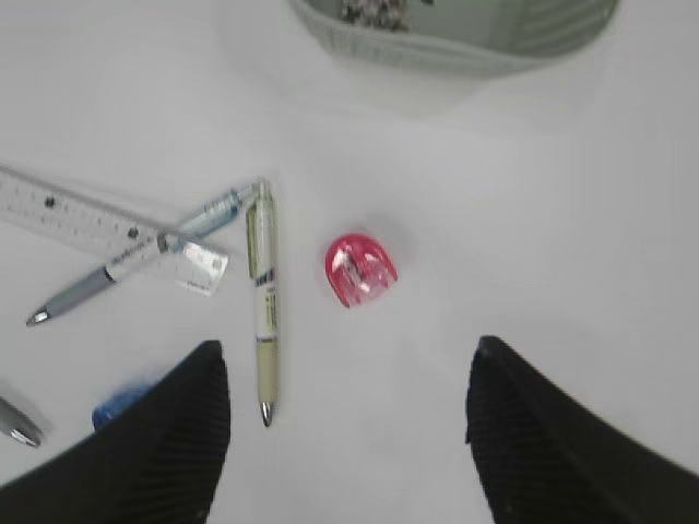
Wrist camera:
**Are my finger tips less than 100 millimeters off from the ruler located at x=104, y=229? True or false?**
False.

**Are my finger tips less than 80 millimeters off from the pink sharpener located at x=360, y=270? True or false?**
False.

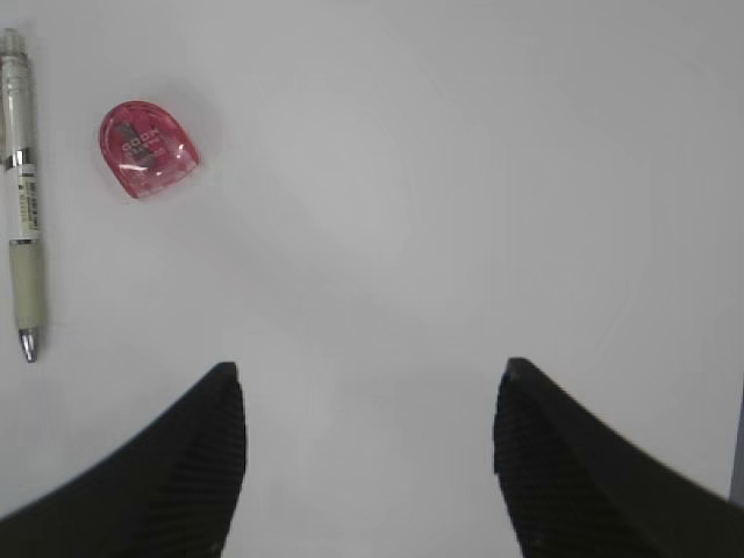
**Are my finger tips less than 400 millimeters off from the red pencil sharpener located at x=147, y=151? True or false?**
True.

